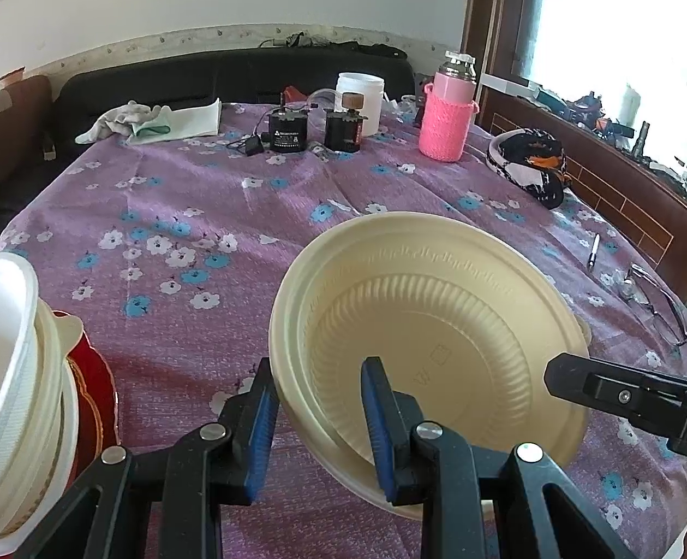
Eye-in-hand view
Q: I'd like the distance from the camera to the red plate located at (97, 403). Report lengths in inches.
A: 4.9 inches.
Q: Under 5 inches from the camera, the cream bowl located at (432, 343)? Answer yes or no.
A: No.
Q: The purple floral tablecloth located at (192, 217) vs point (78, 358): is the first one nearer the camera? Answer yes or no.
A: No.
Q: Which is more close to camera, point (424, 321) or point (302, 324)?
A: Point (302, 324).
